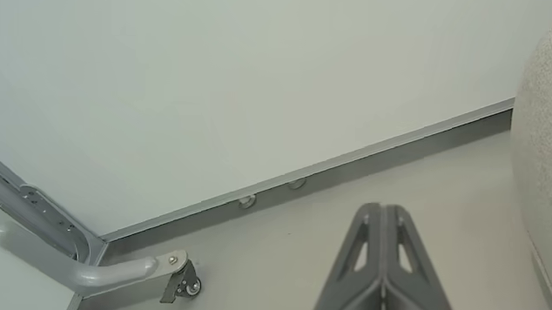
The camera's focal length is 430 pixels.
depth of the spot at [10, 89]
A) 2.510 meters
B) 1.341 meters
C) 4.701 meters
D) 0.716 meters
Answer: D
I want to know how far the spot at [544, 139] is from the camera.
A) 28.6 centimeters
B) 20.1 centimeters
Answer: A
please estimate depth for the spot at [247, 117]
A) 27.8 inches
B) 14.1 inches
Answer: A
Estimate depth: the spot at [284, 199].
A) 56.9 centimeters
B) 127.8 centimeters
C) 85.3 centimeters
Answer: C
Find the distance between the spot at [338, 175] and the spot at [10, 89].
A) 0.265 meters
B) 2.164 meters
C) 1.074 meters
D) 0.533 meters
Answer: D
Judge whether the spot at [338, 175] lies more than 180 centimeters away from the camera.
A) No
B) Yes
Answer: A
